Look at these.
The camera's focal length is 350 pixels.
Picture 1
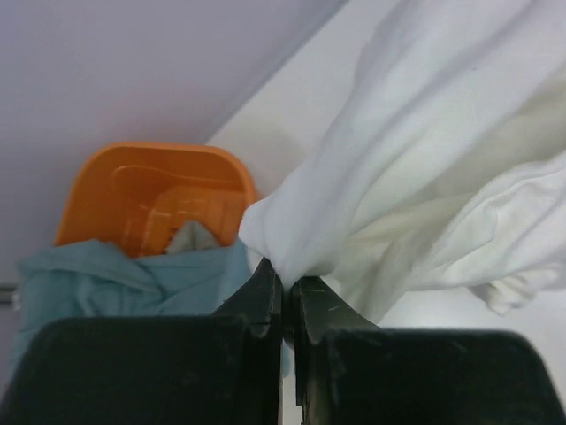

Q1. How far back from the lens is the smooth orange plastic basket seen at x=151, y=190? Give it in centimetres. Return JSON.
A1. {"answer_cm": 56.7}

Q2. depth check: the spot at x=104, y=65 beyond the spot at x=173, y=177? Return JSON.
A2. {"answer": false}

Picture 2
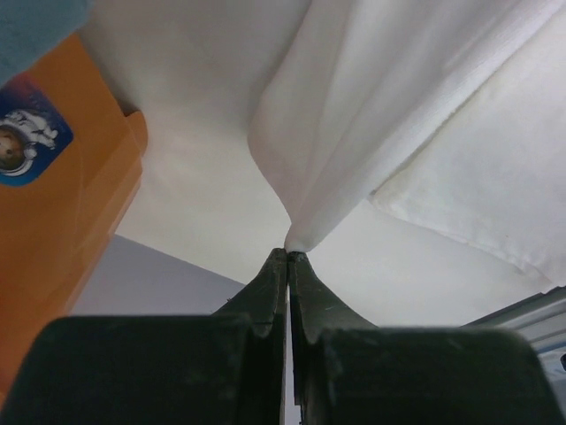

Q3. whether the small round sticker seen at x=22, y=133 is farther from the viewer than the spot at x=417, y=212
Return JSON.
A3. {"answer": false}

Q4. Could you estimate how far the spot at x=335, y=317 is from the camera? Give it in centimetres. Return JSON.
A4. {"answer_cm": 3.5}

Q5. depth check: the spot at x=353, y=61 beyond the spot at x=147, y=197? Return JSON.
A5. {"answer": false}

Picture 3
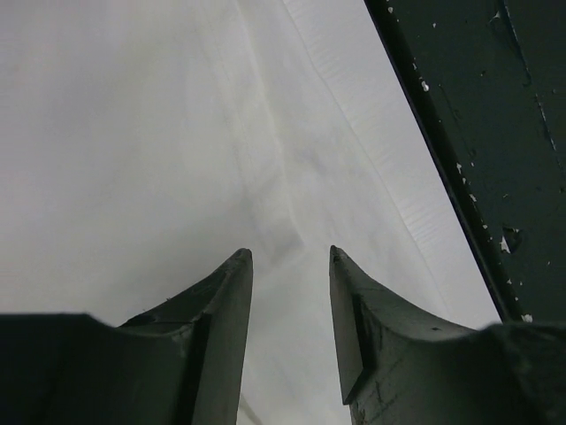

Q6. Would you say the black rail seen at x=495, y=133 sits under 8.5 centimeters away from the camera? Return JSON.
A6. {"answer": false}

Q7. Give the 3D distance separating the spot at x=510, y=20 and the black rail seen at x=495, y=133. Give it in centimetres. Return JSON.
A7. {"answer_cm": 6.3}

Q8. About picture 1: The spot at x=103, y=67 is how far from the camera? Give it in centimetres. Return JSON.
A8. {"answer_cm": 42.1}

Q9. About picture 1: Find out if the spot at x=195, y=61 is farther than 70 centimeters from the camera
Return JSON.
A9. {"answer": false}

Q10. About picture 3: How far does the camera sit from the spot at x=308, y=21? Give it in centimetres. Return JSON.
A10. {"answer_cm": 17.6}

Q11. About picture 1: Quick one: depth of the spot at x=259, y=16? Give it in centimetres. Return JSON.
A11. {"answer_cm": 51.6}

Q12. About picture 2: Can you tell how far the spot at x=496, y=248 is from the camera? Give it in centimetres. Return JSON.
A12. {"answer_cm": 24.6}

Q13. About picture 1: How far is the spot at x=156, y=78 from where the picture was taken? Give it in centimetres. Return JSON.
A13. {"answer_cm": 47.8}

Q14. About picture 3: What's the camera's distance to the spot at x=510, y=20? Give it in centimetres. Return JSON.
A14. {"answer_cm": 19.7}

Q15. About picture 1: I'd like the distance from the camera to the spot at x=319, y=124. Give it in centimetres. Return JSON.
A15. {"answer_cm": 55.8}

